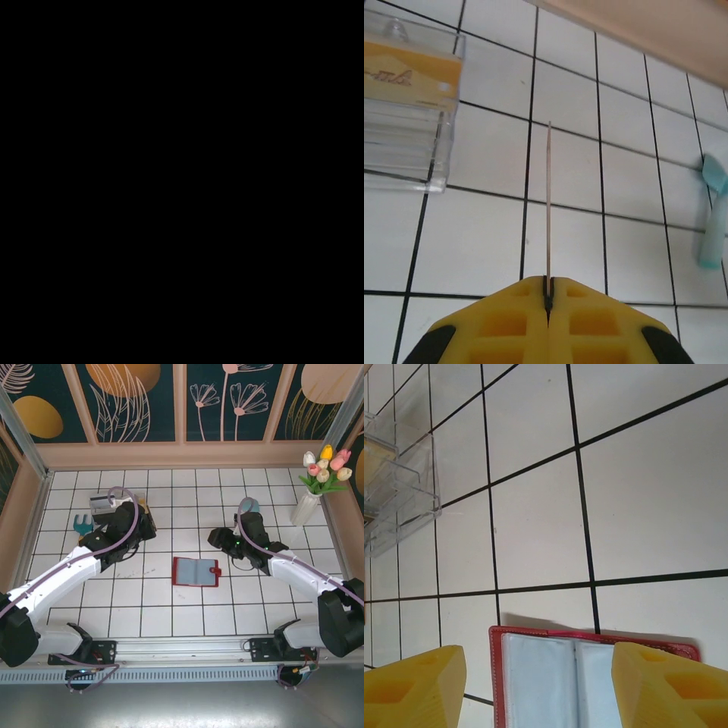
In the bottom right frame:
How far in front of the tool tip does the holder seen at (593, 675) sit along the tool axis, ignoring sideways offset?
approx. 6.8 cm
From the wrist camera's point of view, how high or low is the holder seen at (593, 675) relative to the gripper's aim?
8.6 cm down
How far to the side of the end effector does the holder seen at (593, 675) lie?
3.7 cm to the right
